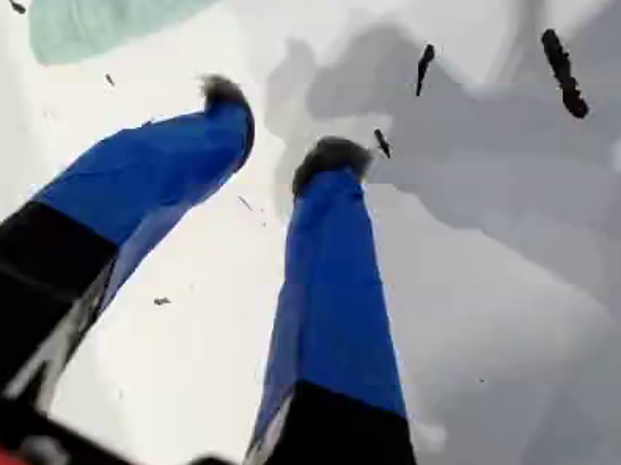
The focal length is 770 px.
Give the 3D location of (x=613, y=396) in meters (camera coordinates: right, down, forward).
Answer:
(0.057, 0.031, 0.147)

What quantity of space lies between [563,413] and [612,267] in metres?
0.035

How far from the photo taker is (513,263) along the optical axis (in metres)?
0.149

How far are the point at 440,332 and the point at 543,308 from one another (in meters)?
0.025

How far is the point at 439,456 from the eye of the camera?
179 mm

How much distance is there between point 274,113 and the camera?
174mm

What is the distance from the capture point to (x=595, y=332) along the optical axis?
0.473 feet

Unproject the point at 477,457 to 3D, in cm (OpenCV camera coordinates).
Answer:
(3.7, 5.0, 17.2)

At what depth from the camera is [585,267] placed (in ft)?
0.459

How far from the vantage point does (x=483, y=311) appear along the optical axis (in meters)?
0.158

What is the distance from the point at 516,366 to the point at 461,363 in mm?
13

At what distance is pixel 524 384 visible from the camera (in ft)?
0.519

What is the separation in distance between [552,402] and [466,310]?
0.081 ft

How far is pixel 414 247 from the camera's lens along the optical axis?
0.163m

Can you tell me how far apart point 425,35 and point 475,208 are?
3.4 centimetres

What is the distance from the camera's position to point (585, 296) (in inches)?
5.61

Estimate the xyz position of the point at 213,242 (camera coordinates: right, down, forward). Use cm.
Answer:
(-2.5, 0.3, 20.1)

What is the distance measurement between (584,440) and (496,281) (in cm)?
3.6
